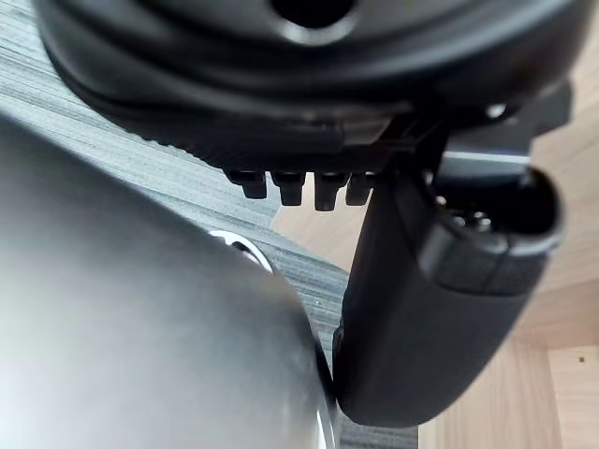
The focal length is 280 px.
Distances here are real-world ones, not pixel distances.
need distance pixel (x=298, y=165) to pixel (x=375, y=165)
Round it.

Looks like 2 cm.

Quick one: depth of pixel (x=40, y=308)? Round it.

I'd estimate 4 cm.

Of pixel (x=65, y=123) and pixel (x=154, y=18), which one is farther from the camera?

The more distant is pixel (x=65, y=123).

Check whether pixel (x=375, y=165) lies at a greater depth than pixel (x=229, y=82).

Yes

Give the depth of pixel (x=298, y=165) relative to the camera. Round it.

It's about 7 cm away.

So how far away from us is pixel (x=382, y=47) in this picture? Round it.

Close to 4 cm.

what is distance between pixel (x=229, y=82) and pixel (x=382, y=47)
Round it.

About 2 cm, straight-line.

